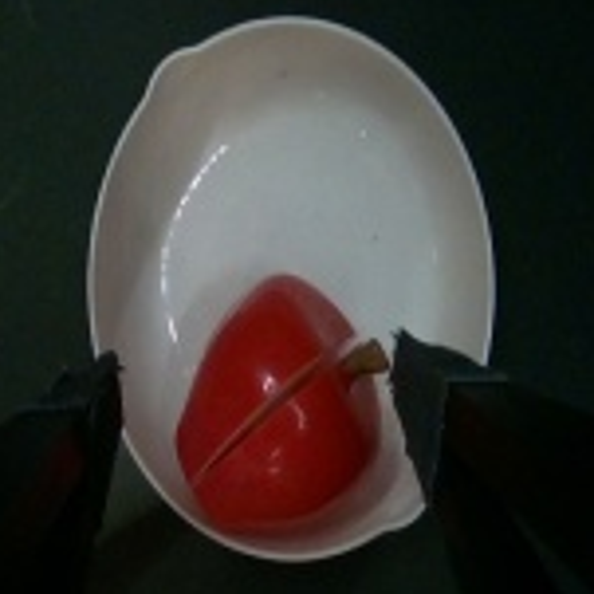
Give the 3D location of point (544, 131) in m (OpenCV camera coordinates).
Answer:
(0.079, -0.040, 0.209)

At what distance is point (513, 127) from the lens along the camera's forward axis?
0.683ft

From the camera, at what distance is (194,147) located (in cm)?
19.4

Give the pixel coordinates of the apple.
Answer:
(285,422)

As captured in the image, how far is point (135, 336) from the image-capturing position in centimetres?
18.7

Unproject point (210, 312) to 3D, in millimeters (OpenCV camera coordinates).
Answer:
(-28, 4, 194)

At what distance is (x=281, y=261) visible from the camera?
0.197 m

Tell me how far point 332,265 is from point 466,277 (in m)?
0.040

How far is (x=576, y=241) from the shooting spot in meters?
0.208

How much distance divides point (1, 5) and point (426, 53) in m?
0.142

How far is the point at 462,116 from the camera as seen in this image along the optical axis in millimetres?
207

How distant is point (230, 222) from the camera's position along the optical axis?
0.197 meters

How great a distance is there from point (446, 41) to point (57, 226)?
13.5 centimetres

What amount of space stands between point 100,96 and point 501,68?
0.132m

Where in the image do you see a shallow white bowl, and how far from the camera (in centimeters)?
[234,155], 19.7 centimeters

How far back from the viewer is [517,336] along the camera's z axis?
0.670 ft
